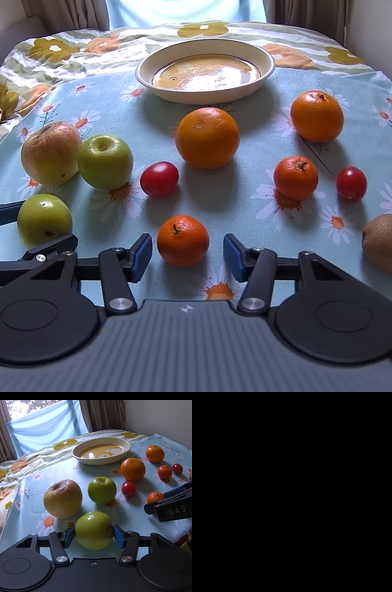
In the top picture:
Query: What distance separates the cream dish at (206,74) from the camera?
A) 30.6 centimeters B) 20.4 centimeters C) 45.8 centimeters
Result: A)
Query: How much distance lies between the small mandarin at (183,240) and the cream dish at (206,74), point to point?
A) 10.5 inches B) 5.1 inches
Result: A)
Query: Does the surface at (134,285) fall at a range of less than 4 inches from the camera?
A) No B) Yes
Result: A)
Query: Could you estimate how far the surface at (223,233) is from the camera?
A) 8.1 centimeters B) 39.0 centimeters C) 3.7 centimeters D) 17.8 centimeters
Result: D)
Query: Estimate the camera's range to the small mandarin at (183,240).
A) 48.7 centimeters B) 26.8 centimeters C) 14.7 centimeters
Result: C)
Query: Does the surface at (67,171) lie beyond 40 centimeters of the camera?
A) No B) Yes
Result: A)
